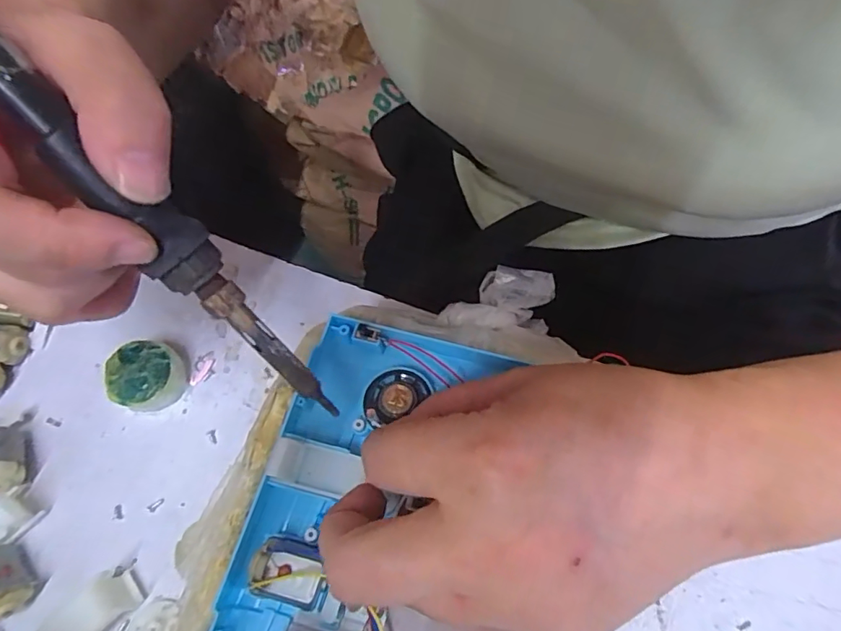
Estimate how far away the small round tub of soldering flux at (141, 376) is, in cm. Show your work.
Endpoints: (103, 376), (189, 376)
True size ≈ 4.2 cm
Apparent size = 189 - 103 = 86 px
Focal length ≈ 510 px
Depth = focal length · true size / apparent size = 510 · 4.2 / 86 = 24.9 cm
